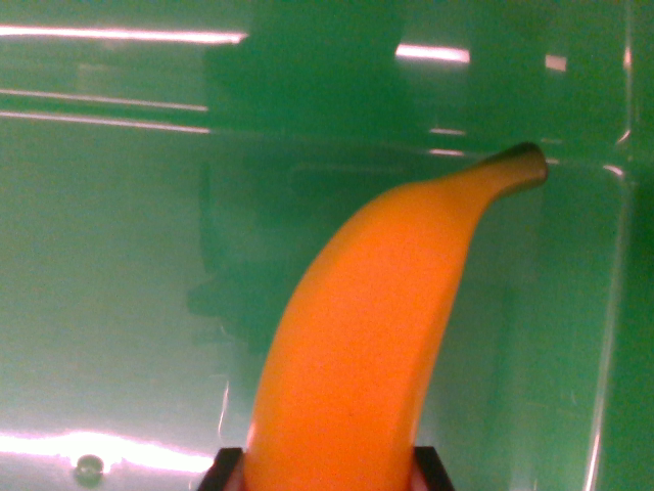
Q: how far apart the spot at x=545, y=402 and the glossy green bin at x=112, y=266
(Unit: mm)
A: It comes to 151 mm.
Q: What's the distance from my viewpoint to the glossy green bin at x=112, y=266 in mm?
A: 202 mm or so.
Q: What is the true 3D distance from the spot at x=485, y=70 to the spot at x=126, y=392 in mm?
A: approx 156 mm
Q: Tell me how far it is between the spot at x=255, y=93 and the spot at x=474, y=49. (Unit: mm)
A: I'd say 70 mm.
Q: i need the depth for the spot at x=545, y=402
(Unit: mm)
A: About 213 mm from the camera.
